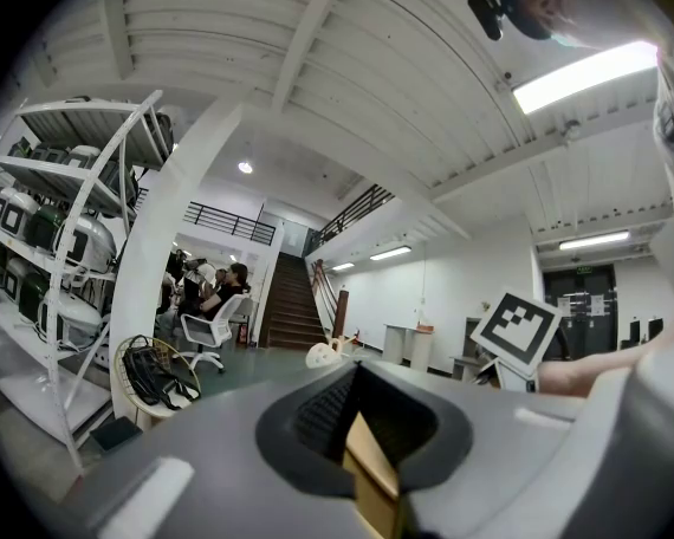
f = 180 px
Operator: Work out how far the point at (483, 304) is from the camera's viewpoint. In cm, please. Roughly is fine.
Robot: Close to 214cm.
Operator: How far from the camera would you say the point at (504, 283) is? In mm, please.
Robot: Approximately 1922mm.
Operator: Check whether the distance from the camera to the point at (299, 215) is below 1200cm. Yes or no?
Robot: yes
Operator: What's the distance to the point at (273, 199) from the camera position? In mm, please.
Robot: Close to 7241mm.
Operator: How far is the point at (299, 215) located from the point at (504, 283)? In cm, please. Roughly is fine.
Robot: About 747cm apart.
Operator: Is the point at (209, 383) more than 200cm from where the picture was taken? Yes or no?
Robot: no
